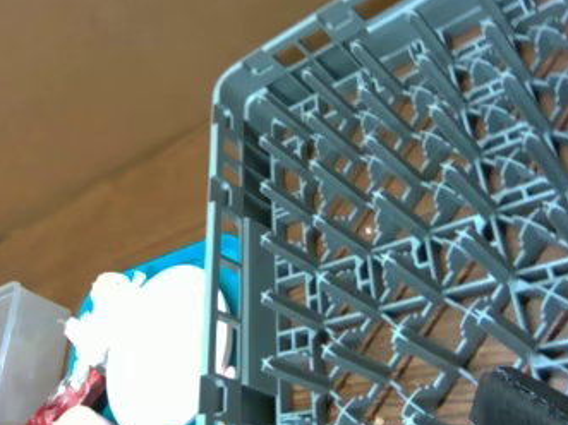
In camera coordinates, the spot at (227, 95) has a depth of 58.7 centimeters.
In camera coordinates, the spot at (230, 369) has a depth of 49.0 centimeters.
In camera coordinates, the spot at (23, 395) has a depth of 66.4 centimeters.
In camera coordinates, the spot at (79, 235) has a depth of 84.7 centimeters.
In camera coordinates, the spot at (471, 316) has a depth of 39.5 centimeters.
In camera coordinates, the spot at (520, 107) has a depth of 43.9 centimeters.
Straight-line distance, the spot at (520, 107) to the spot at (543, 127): 2.2 centimeters.
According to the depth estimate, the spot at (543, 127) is 43.6 centimeters from the camera.
